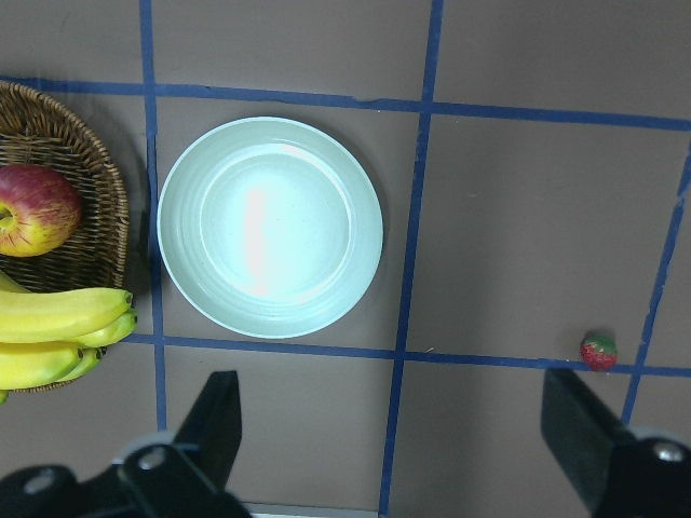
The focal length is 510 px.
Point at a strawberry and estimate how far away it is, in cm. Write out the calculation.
Position in the image: (598, 350)
Edge pixels: (598, 336), (598, 370)
Size in pixels = 370 - 336 = 34 px
True size ≈ 3.2 cm
Distance = focal length · true size / size in pixels = 510 · 3.2 / 34 = 48.0 cm
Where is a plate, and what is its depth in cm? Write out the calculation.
Position in the image: (270, 231)
Edge pixels: (158, 227), (382, 227)
Size in pixels = 382 - 158 = 224 px
True size ≈ 19.6 cm
Distance = focal length · true size / size in pixels = 510 · 19.6 / 224 = 44.6 cm
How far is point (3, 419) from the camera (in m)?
0.526
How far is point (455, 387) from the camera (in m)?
0.510
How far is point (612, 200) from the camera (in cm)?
45.5
